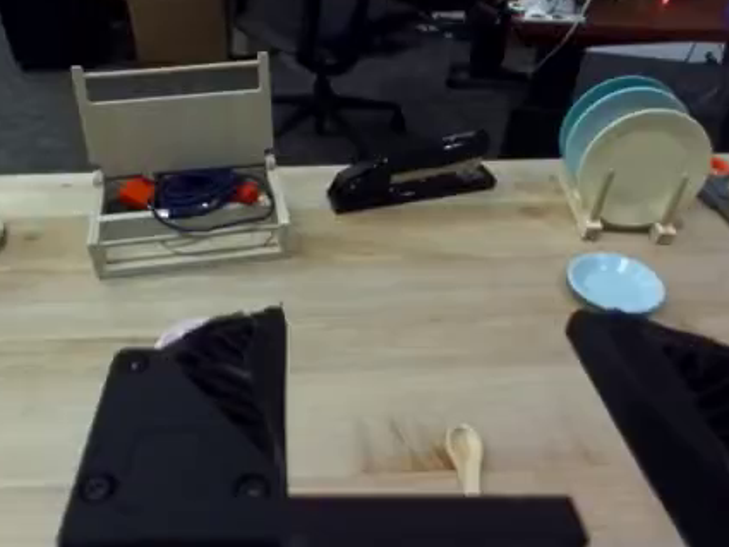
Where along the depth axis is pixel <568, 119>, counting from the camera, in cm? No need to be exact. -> 68 centimetres
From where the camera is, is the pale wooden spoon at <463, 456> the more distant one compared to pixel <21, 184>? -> No
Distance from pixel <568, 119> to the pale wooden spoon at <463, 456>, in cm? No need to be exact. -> 39 centimetres
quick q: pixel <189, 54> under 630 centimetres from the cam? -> Yes
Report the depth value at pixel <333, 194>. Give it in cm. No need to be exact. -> 65 centimetres
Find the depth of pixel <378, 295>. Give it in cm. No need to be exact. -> 56 centimetres
